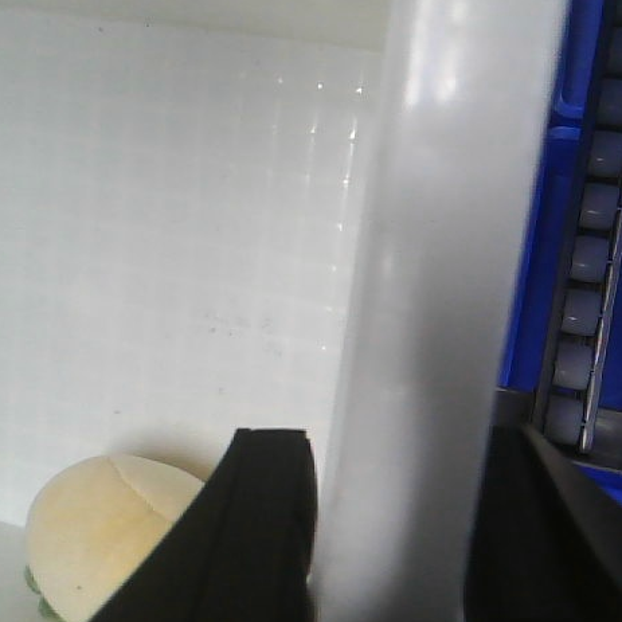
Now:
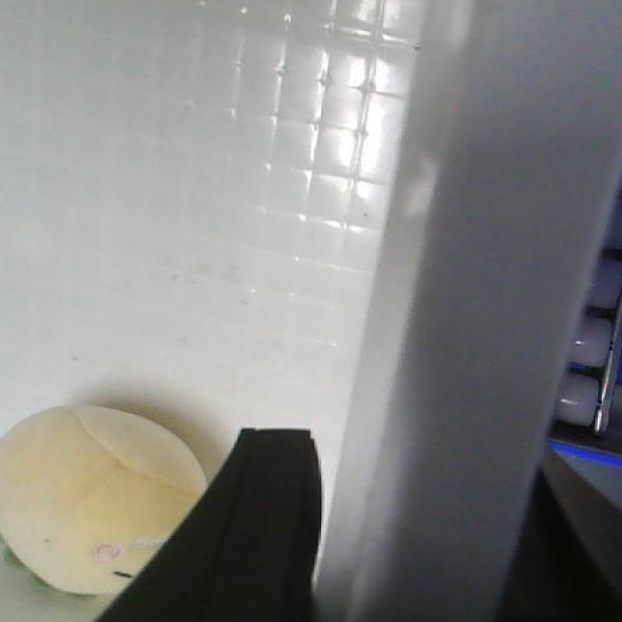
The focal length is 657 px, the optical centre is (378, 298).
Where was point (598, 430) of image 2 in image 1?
[584, 448]
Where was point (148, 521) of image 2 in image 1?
hidden
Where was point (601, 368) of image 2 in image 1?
[584, 391]
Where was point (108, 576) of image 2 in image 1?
hidden
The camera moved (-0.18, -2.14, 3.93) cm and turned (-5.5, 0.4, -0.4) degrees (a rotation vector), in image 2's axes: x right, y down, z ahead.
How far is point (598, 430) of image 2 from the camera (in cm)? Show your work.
Match in image 1: (584, 448)
Lens distortion: small
Without the rotation = (584, 448) rotated by (5.5, -0.4, 0.4) degrees = (575, 384)
Disparity in y = 384 − 430 = -46 px
Pixels from centre = 384 − 298 = 86 px
Depth = (focal length × move down − pixels from centre × move ahead) / disparity = (657 × (-2.14) − 86 × 3.93) / (-46) = (-1405.98 − 337.98) / (-46) = -1743.96 / (-46) = 37.9 cm
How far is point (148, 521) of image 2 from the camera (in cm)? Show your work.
Match in image 1: hidden, so can't triangulate
Estimated depth ≈ 25.2 cm
